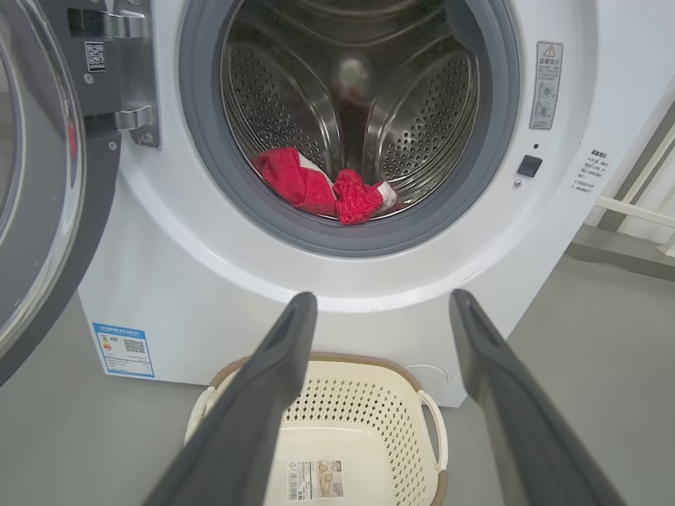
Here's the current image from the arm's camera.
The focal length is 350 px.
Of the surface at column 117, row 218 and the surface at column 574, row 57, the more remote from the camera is the surface at column 117, row 218.
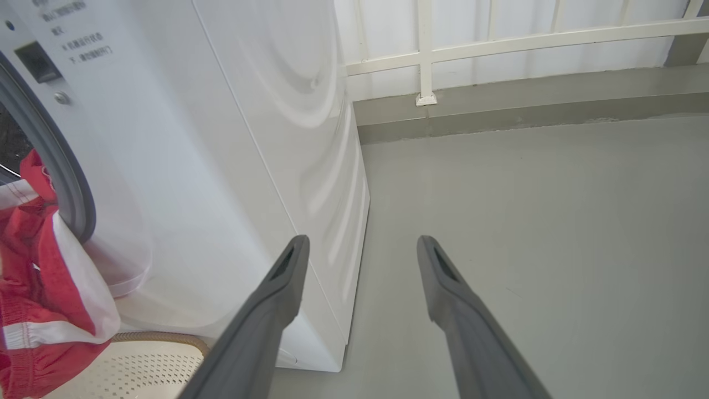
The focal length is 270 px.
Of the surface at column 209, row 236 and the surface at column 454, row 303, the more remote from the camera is the surface at column 209, row 236.
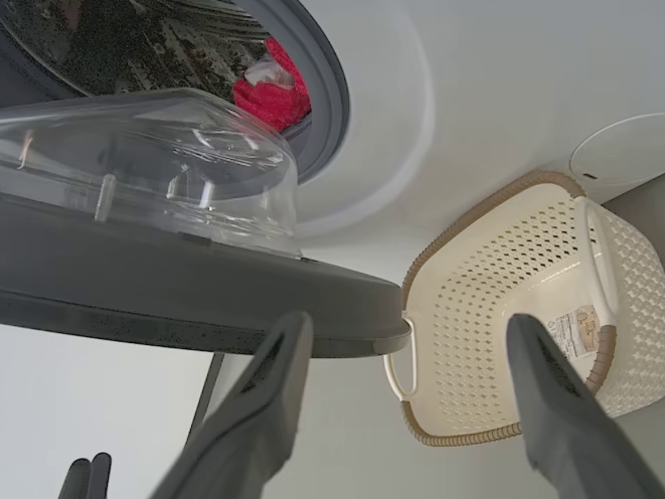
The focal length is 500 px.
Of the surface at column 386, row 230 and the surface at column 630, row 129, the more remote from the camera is the surface at column 386, row 230.
